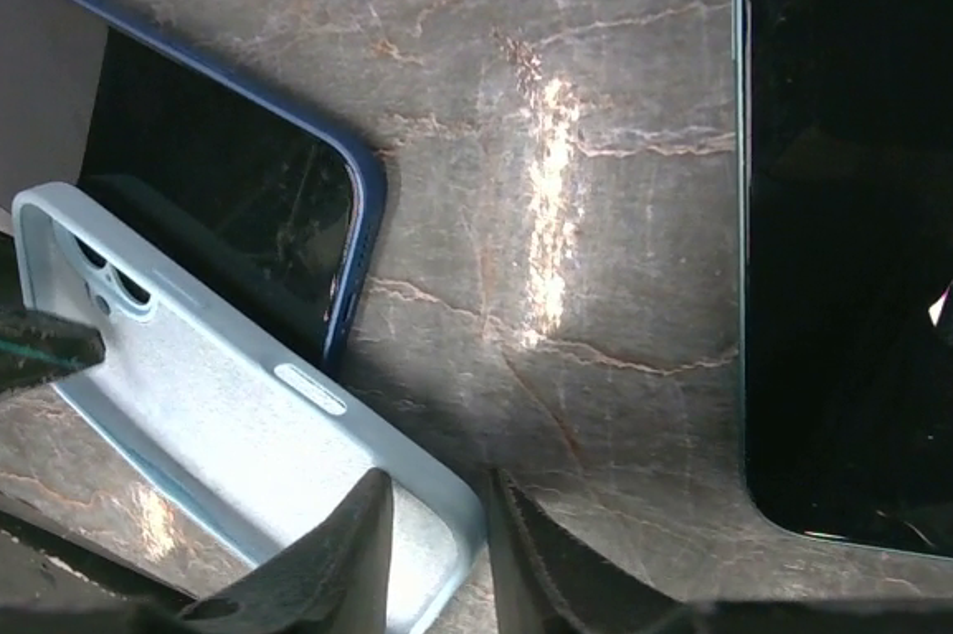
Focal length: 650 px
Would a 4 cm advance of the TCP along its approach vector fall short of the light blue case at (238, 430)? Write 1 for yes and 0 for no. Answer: 0
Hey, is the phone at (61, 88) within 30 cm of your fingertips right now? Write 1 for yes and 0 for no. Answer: 1
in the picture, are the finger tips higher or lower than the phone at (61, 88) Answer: lower
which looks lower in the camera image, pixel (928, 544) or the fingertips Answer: pixel (928, 544)
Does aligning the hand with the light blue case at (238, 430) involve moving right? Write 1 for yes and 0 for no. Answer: 0
